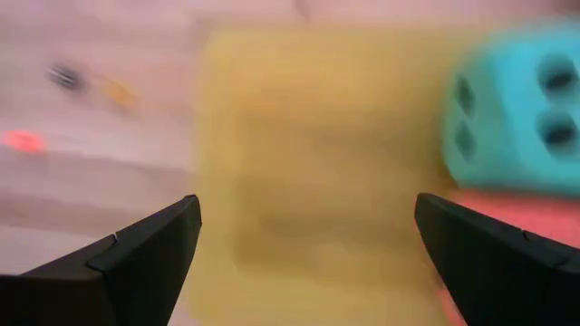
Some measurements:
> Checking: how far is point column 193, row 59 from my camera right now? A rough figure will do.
26 centimeters
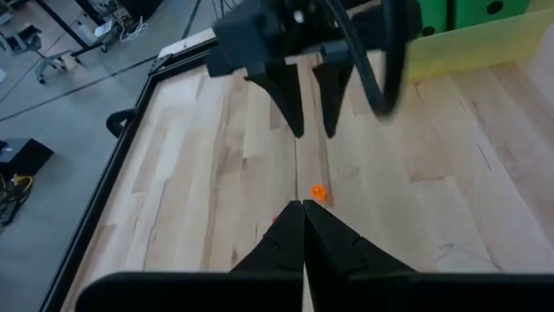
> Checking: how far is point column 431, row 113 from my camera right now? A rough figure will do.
36 centimeters
